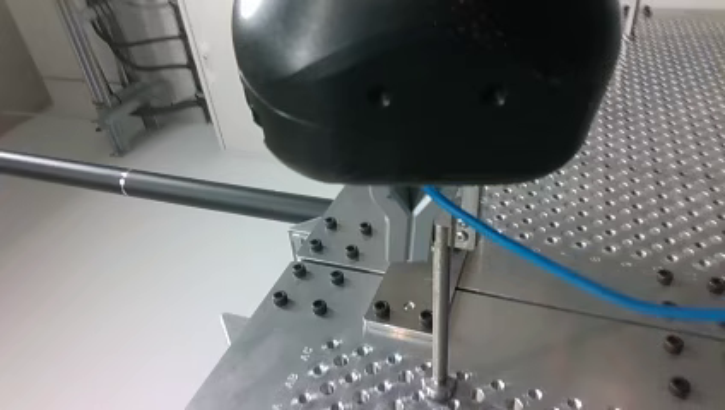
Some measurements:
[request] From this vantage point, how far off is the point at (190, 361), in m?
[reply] 1.229
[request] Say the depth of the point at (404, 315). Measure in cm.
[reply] 33.2
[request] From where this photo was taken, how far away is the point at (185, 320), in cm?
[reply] 133.1
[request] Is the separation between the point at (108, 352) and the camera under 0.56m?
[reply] No.
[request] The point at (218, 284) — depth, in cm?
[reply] 142.3
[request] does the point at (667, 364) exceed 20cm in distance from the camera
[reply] Yes.
